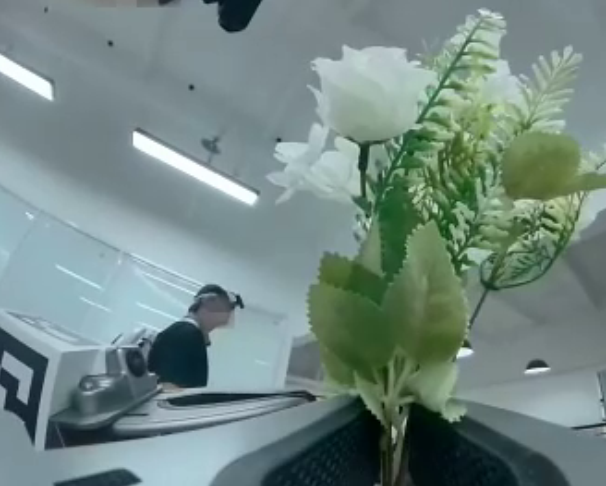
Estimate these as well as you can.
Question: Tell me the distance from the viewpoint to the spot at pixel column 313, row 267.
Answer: 4.58 m.

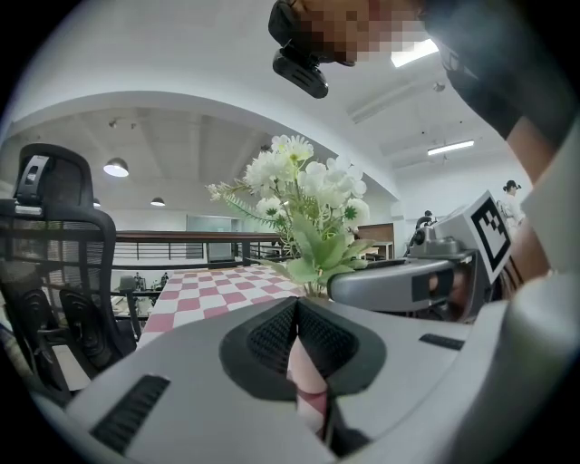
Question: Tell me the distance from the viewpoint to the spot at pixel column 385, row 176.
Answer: 3.36 m.

